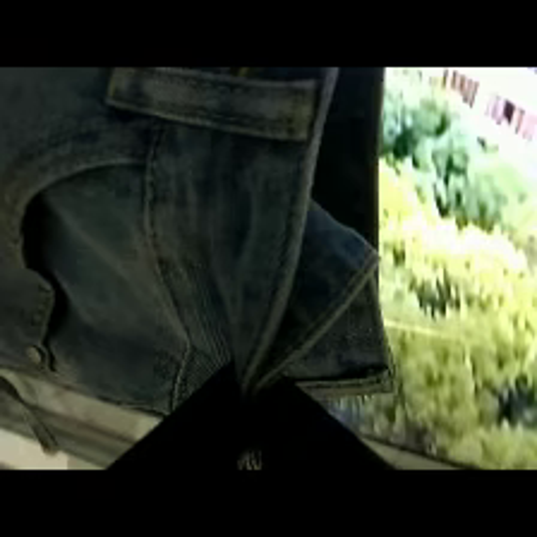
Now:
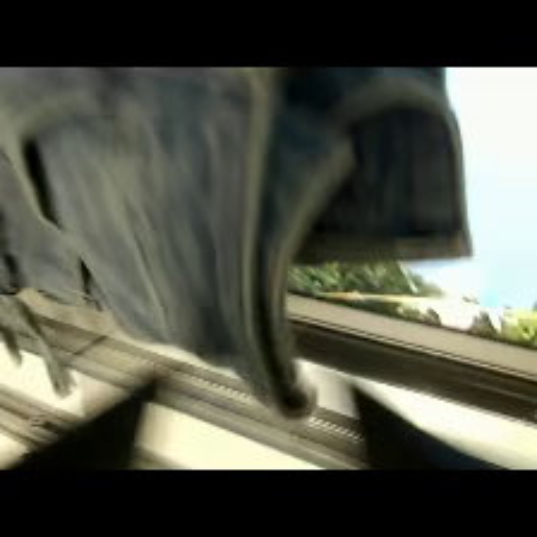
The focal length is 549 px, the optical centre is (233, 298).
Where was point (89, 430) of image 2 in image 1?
on the gripper
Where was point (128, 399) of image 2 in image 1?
on the gripper
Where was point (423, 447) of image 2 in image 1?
on the gripper
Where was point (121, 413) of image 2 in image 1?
on the gripper
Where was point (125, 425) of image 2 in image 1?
on the gripper
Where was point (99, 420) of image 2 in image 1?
on the gripper
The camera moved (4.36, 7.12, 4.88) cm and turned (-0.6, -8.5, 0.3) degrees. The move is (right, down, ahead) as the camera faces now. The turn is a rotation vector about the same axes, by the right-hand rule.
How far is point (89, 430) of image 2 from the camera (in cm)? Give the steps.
Same point in image 1: it moves with the camera, so can't triangulate
Depth by eye: about 11.8 cm
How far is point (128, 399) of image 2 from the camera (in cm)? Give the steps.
Same point in image 1: it moves with the camera, so can't triangulate
Depth by eye: about 14.8 cm
